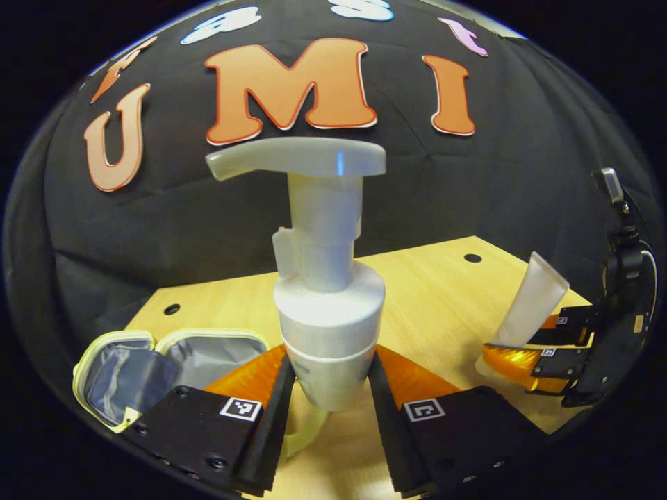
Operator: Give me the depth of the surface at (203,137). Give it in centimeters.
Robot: Roughly 38.5 cm.
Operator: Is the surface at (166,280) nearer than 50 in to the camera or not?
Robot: yes
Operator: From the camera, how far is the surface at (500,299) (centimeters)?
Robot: The camera is 38.7 cm from the surface at (500,299).
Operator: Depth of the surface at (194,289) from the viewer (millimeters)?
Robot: Roughly 569 mm.
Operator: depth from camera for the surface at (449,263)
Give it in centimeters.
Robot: Looks like 55.7 cm.
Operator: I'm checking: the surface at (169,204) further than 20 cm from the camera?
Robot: yes
